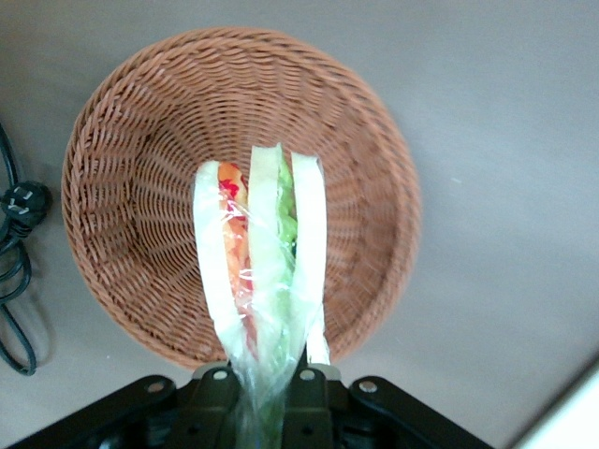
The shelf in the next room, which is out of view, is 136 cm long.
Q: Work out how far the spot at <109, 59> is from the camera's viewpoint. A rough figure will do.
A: 318mm
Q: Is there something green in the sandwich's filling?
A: Yes, it looks like lettuce.
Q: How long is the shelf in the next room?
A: 136 cm
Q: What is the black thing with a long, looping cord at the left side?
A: It is a power cable with a plug.
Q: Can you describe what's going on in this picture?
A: A black gripper holds a sandwich in a clear plastic wrapper over a round brown wicker basket. The basket sits on a plain grey surface, and a black cable with a plug lies off to the left.
